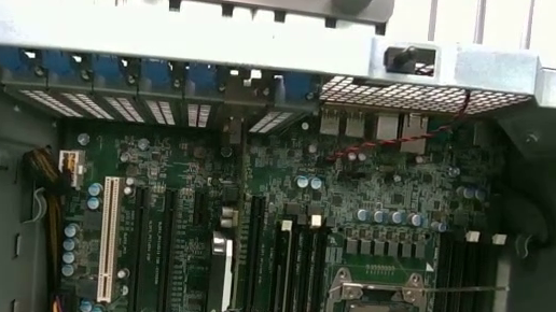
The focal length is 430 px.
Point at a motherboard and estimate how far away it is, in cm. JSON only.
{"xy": [310, 230], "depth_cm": 30.3}
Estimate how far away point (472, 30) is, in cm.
33.1
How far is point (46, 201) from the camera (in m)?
0.273
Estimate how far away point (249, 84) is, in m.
0.193
